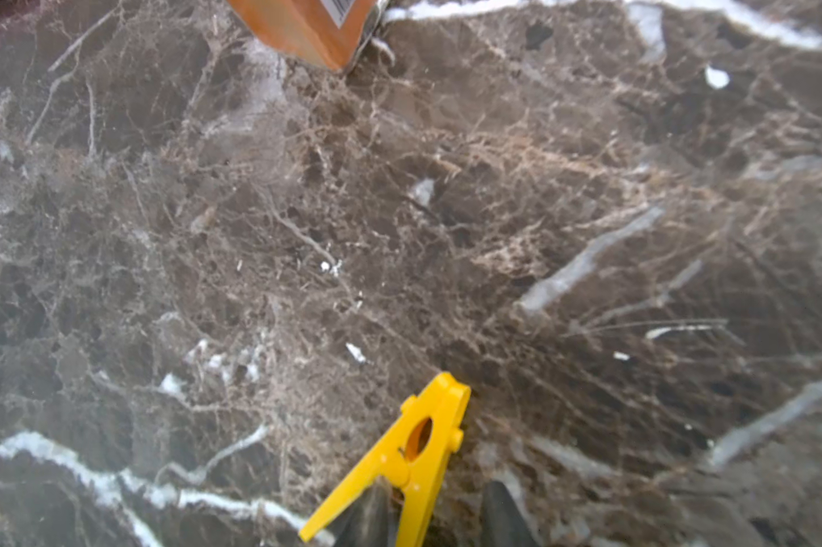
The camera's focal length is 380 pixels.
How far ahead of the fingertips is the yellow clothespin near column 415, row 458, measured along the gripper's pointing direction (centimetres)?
0.5 cm
